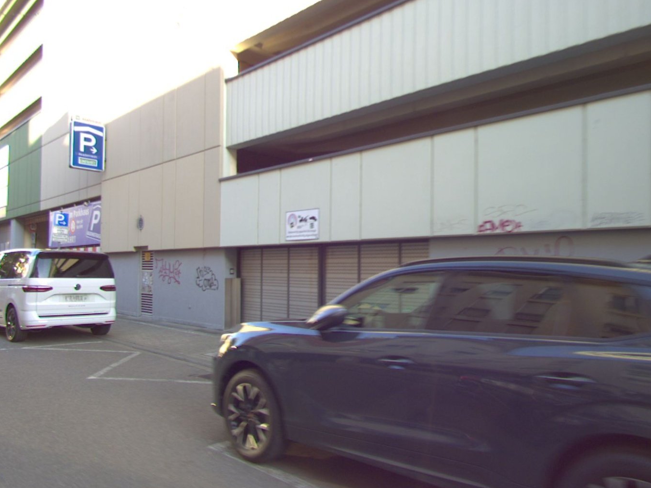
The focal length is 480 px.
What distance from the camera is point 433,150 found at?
7.55 m

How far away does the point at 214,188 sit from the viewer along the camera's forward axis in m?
11.9

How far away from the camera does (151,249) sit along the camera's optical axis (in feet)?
46.5

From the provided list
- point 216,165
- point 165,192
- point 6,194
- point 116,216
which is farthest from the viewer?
point 6,194

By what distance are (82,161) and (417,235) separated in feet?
42.8

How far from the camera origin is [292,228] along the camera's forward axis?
9870 mm

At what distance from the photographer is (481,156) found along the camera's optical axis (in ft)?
22.8

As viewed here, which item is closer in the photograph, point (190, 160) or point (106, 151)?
point (190, 160)

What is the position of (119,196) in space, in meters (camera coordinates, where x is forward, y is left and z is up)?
(15.85, 6.64, 1.48)

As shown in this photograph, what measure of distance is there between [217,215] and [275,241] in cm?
238

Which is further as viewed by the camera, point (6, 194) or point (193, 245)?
point (6, 194)

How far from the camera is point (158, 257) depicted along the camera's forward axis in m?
14.2

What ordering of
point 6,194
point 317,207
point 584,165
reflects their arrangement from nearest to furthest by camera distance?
point 584,165 → point 317,207 → point 6,194

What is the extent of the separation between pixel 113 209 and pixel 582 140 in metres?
14.5

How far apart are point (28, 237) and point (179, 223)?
56.9 feet

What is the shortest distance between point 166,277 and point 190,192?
2.62m

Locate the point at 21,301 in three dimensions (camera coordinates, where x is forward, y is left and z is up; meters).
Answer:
(9.75, 6.00, -1.12)

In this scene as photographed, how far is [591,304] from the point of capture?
7.48 feet

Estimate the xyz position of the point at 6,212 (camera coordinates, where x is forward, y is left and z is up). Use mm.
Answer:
(26204, 16822, 1579)

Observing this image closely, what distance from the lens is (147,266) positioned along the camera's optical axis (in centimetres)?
1483

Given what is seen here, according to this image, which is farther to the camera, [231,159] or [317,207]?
[231,159]

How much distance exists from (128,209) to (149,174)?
1.63 meters

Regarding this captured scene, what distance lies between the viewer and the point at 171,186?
13.5 m
